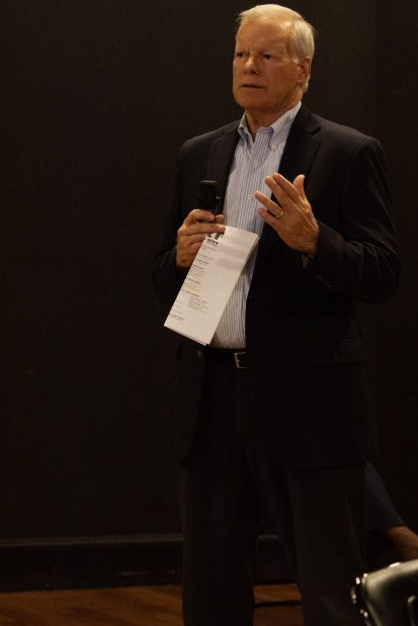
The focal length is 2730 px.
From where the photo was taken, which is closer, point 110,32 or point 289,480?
point 289,480

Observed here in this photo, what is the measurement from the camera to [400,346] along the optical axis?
10.4 metres

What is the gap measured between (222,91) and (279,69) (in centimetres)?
542

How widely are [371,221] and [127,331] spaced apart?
17.6 feet

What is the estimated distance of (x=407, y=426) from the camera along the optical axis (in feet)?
33.7

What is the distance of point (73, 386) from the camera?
11798mm

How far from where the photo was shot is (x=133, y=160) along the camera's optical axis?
1179cm

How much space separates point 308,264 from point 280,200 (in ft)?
0.68

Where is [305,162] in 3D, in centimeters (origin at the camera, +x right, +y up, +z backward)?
(23, 36, -653)

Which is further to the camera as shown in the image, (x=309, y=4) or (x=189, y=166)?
(x=309, y=4)

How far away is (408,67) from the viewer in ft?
33.0

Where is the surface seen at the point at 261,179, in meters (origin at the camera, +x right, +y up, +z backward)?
(0.13, 0.32, -6.60)

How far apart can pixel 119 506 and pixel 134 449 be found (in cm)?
25

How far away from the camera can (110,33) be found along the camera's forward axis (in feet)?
38.5

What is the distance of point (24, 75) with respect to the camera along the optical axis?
38.1ft

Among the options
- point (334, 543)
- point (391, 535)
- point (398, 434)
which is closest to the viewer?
point (334, 543)

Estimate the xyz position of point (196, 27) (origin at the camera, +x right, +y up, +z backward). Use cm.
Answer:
(-5, 124, -1183)

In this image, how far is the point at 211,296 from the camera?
624 centimetres

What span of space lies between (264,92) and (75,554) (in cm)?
554

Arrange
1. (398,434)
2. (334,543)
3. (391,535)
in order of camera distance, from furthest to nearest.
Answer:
(398,434) → (391,535) → (334,543)

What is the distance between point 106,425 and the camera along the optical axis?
39.0 feet

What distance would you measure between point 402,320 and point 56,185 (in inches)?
80.7
